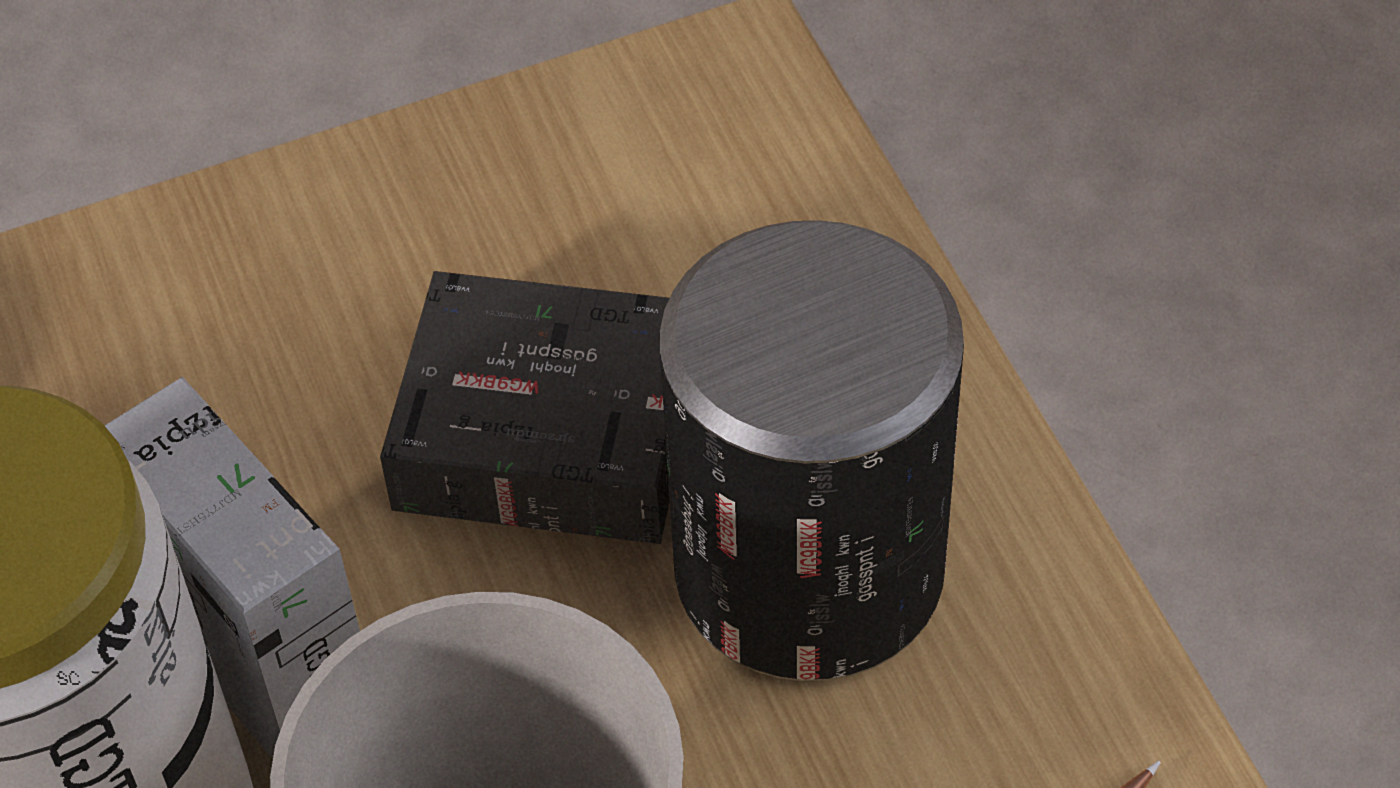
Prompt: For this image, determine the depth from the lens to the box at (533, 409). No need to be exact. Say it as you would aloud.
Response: seventy-four centimetres

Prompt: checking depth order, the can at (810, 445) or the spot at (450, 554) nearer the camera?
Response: the can at (810, 445)

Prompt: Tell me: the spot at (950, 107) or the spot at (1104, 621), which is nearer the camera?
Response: the spot at (1104, 621)

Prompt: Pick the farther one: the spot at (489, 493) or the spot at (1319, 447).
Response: the spot at (1319, 447)

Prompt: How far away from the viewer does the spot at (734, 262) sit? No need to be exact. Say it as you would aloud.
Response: sixty-six centimetres

